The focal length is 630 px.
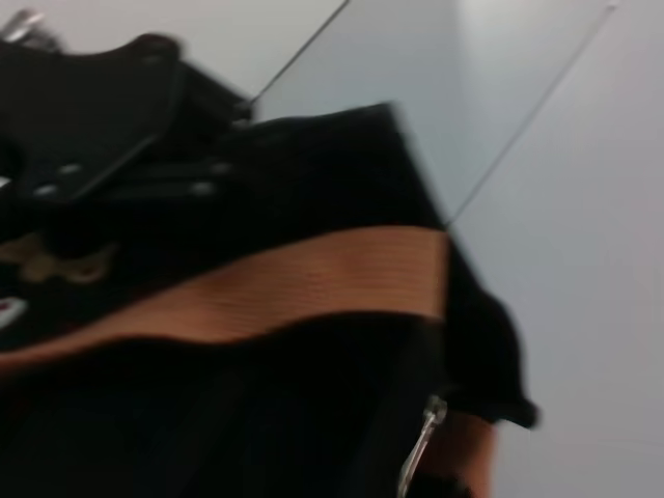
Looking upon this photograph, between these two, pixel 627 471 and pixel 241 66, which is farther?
pixel 241 66

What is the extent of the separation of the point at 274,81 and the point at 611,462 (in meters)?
0.70

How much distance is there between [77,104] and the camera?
0.17 metres

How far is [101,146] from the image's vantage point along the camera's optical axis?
0.16 m

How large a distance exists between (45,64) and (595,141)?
0.66 m

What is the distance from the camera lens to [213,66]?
2.964 ft

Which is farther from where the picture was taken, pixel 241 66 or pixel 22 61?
pixel 241 66

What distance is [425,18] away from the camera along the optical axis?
0.94m

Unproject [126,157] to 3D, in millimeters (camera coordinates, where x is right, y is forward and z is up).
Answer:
(-53, 156, 23)

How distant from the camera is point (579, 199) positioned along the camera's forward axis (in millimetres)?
687

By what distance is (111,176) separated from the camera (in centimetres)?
15.5

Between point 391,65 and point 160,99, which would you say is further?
point 391,65

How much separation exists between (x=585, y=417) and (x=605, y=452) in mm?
33

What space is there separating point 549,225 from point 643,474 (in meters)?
0.27

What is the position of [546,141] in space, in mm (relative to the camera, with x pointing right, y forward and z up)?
(244, 744, 128)

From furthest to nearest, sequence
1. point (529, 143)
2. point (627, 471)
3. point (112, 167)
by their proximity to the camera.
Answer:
point (529, 143), point (627, 471), point (112, 167)

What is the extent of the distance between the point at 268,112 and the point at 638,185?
20.55 inches

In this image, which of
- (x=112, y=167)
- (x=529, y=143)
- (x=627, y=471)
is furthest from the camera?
(x=529, y=143)

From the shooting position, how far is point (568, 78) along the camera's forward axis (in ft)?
2.58

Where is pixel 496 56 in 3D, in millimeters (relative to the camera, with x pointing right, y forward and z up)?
(211, 847, 260)

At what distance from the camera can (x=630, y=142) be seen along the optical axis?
70.4cm

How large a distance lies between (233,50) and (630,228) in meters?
0.59

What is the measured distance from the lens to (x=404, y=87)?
0.88 meters
